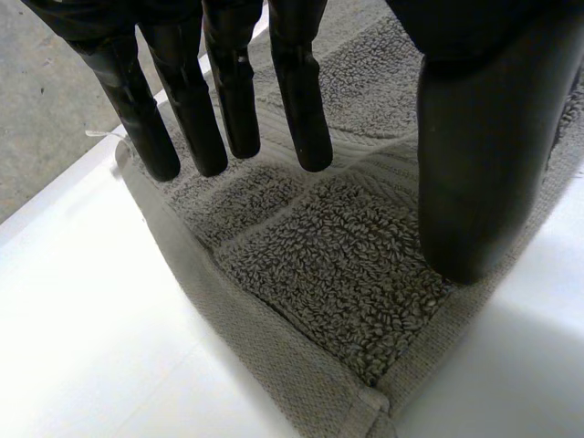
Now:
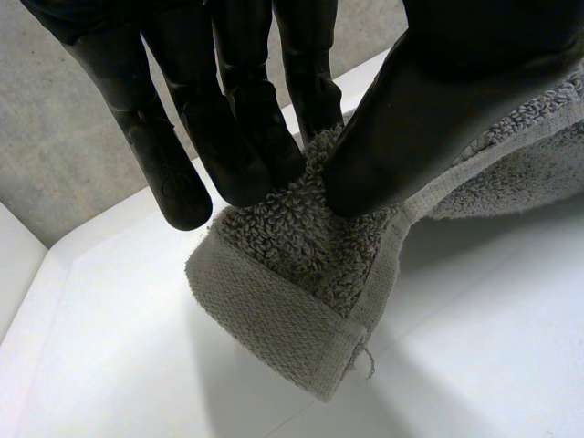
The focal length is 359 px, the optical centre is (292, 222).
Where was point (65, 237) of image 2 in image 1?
out of view
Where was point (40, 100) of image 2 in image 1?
out of view
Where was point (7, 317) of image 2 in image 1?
out of view
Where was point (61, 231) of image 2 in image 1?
out of view
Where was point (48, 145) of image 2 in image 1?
out of view
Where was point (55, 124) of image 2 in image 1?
out of view
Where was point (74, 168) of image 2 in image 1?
out of view
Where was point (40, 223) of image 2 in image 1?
out of view
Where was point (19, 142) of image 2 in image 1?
out of view
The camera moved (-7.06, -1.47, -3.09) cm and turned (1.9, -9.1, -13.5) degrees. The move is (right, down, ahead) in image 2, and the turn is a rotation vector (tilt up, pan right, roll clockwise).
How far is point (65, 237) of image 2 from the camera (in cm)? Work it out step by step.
Match in image 1: out of view, so can't triangulate
Estimated depth ~ 58.6 cm
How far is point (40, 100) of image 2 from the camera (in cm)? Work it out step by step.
Match in image 1: out of view, so can't triangulate
Estimated depth ~ 52.5 cm
